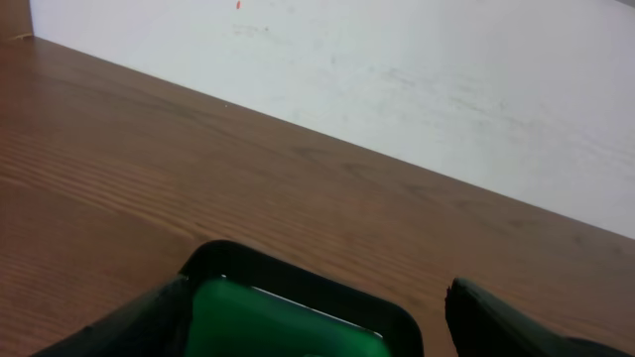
viewer distance to the surface at (47, 270) ... 237 mm
point-to-point distance the surface at (47, 270)–the surface at (263, 115) ... 400 mm
more remote of the surface at (263, 115) and the surface at (78, 92) ... The surface at (263, 115)
measured distance the surface at (476, 221) to the surface at (228, 71) ... 482 mm
depth at the surface at (476, 221) ... 512 mm
depth to the surface at (228, 71) ... 555 mm
